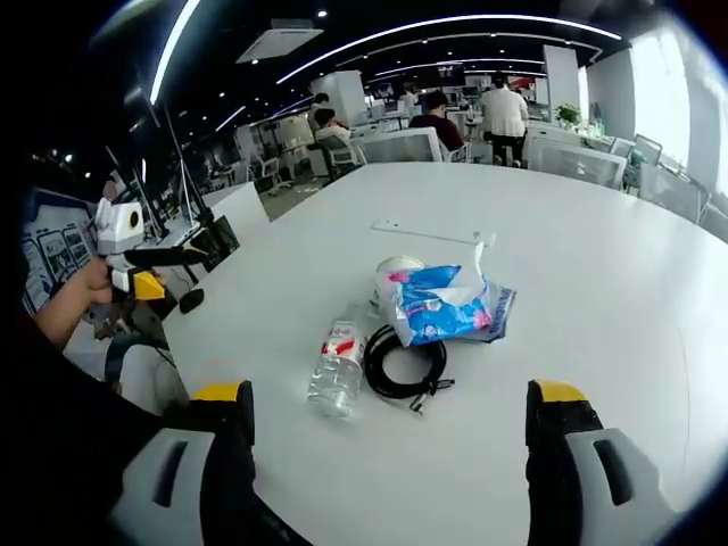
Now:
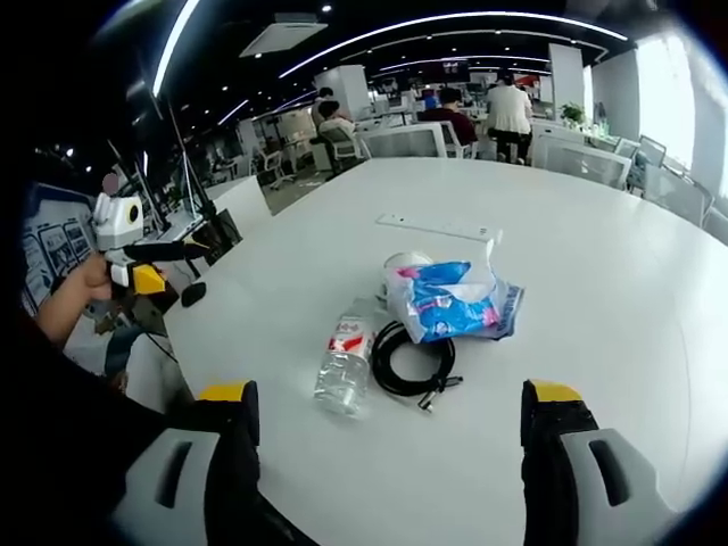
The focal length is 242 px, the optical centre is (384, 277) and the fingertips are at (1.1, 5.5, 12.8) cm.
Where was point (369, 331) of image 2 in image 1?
[361, 335]
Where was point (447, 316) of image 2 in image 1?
[436, 320]
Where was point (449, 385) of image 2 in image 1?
[441, 387]
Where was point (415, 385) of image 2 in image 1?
[407, 387]
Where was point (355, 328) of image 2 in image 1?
[347, 332]
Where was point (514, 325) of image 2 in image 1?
[506, 328]
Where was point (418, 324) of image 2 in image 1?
[407, 328]
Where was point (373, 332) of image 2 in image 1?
[365, 337]
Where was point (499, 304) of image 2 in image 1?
[491, 307]
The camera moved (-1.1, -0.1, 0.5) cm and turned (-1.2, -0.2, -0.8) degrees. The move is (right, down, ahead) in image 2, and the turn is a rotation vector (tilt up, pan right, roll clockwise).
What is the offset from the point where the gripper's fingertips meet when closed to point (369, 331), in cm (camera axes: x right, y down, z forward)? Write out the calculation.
In image 1: (361, 335)
Lens distortion: small
Without the rotation = (361, 335) rotated by (1.2, 0.2, 0.8) degrees = (361, 329)
Disparity in x = 361 − 369 = -8 px, too small to triangulate
Estimated depth ≈ 30.4 cm
Right of the camera = (x − centre x) × depth / focal length = (369 − 384) × 30.4 / 242 = -1.9 cm
Down from the camera = (y − centre y) × depth / focal length = (331 − 277) × 30.4 / 242 = 6.8 cm
From the fingertips = (right, down, depth) − fingertips = (-1.9, 6.8, 30.4) − (1.1, 5.5, 12.8) = (-3.0, 1.3, 17.6) cm
Between the fingers? no
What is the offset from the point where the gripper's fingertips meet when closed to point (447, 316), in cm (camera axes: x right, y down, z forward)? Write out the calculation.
In image 1: (436, 320)
Lens distortion: small
Without the rotation = (436, 320) rotated by (1.2, 0.2, 0.8) degrees = (436, 316)
Disparity in x = 436 − 447 = -11 px
Pixels from centre = 436 − 384 = 52 px
Depth = (focal length × move right − pixels from centre × move ahead) / disparity = (242 × (-1.1) − 52 × 0.5) / (-11) = (-266.2 − 26) / (-11) = -292.2 / (-11) = 26.6 cm
Right of the camera ≈ 7.2 cm
Down from the camera ≈ 4.4 cm
From the fingertips = (right, down, depth) − fingertips = (7.2, 4.4, 26.6) − (1.1, 5.5, 12.8) = (6.1, -1.1, 13.8) cm
Between the fingers? no
